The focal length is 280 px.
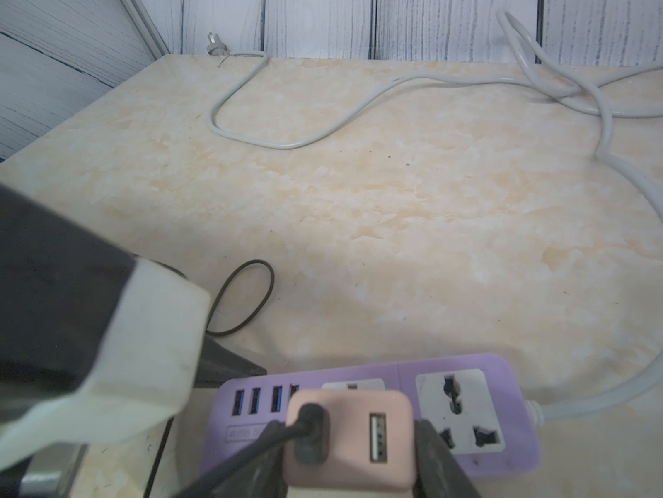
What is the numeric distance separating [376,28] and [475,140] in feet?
0.815

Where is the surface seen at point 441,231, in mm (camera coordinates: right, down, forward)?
(85, -12, 211)

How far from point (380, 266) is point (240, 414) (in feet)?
0.404

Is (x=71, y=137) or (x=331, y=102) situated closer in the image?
(x=331, y=102)

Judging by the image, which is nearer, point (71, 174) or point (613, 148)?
point (613, 148)

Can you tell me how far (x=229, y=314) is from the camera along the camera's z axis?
0.679 ft

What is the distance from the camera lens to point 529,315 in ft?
0.533

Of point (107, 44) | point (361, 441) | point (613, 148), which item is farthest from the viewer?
point (107, 44)

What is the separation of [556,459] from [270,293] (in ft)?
0.612

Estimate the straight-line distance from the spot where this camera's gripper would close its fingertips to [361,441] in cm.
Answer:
1.6

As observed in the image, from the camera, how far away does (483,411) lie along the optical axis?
115mm

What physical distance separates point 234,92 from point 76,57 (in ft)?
1.163

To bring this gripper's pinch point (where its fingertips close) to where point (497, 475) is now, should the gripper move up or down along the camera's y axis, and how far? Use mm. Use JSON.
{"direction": "down", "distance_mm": 29}

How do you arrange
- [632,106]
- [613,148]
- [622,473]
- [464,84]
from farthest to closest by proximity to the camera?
1. [464,84]
2. [632,106]
3. [613,148]
4. [622,473]

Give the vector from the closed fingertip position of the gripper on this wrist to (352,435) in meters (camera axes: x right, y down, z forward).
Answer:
(0.000, -0.004, -0.014)

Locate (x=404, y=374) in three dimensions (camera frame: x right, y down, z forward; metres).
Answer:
(0.035, 0.056, 0.129)

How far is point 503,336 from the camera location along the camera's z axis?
159 millimetres

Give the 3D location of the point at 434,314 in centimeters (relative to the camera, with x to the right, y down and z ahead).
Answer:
(6.7, 4.0, 17.6)

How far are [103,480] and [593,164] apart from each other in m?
0.395

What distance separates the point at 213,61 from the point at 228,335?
1.595 feet

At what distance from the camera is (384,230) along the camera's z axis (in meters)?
0.223

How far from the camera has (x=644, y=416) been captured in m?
0.125

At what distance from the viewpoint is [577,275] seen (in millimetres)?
170

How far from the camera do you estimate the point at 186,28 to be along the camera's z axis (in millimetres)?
552

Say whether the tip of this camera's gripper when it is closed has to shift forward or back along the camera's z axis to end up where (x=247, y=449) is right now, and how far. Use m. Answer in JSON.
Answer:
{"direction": "back", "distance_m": 0.027}

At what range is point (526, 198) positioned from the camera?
8.33 inches
